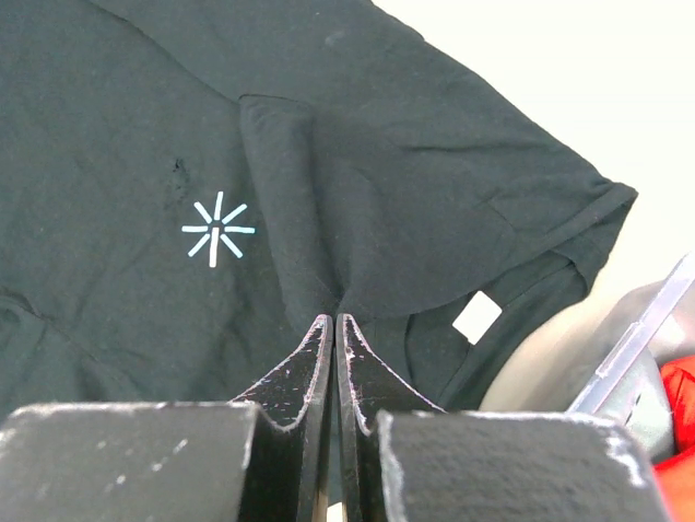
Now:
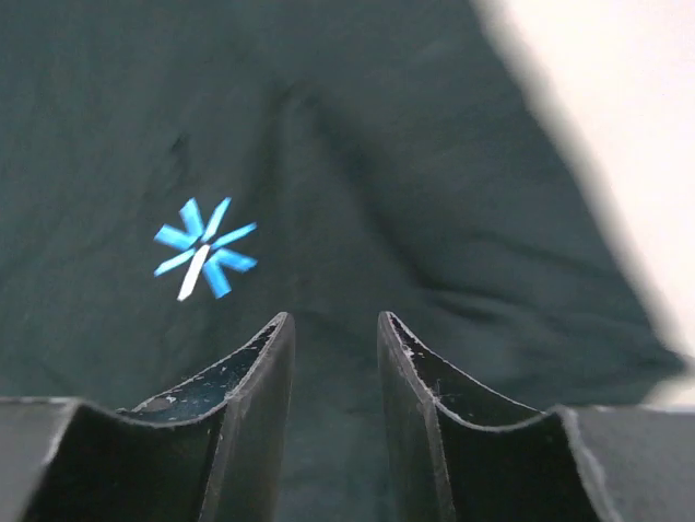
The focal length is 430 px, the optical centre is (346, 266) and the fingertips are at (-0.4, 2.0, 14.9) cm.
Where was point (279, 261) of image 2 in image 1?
[268, 225]
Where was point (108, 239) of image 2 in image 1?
[149, 244]
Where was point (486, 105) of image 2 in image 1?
[385, 59]
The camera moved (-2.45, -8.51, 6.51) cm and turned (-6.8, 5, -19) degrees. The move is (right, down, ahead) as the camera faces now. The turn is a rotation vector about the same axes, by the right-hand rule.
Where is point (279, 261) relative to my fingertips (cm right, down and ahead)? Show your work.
In image 1: (268, 225)
Lens distortion: small
Corrected for the turn = (268, 225) rotated by (6.8, -5, 19) degrees = (254, 142)
Shift in y = 142 − 261 = -119 px
Pixels from centre = 142 − 266 = -124 px
Depth = (focal length × move down − pixels from centre × move ahead) ÷ shift = (430 × (-8.51) − (-124) × 6.51) ÷ (-119) = (-3659.3 − (-807.24)) ÷ (-119) = -2852.06 ÷ (-119) = 24.0 cm
Right of the camera = (x − centre x) × depth ÷ focal length = (279 − 346) × 24.0 ÷ 430 = -3.7 cm
Down from the camera = (y − centre y) × depth ÷ focal length = (261 − 266) × 24.0 ÷ 430 = -0.3 cm
Offset = (right, down, depth) − fingertips = (-3.7, -0.3, 24.0) − (-0.4, 2.0, 14.9) = (-3.3, -2.3, 9.1) cm
Would the fingertips close on that exact spot? no
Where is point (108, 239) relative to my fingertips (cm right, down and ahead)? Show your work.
In image 1: (149, 244)
Lens distortion: small
Corrected for the turn = (149, 244) rotated by (6.8, -5, 19) degrees = (125, 117)
Shift in y = 117 − 239 = -122 px
Pixels from centre = 117 − 266 = -149 px
Depth = (focal length × move down − pixels from centre × move ahead) ÷ shift = (430 × (-8.51) − (-149) × 6.51) ÷ (-122) = (-3659.3 − (-969.99)) ÷ (-122) = -2689.31 ÷ (-122) = 22.0 cm
Right of the camera = (x − centre x) × depth ÷ focal length = (108 − 346) × 22.0 ÷ 430 = -12.2 cm
Down from the camera = (y − centre y) × depth ÷ focal length = (239 − 266) × 22.0 ÷ 430 = -1.4 cm
Offset = (right, down, depth) − fingertips = (-12.2, -1.4, 22.0) − (-0.4, 2.0, 14.9) = (-11.8, -3.4, 7.1) cm
Would the fingertips close on that exact spot? no
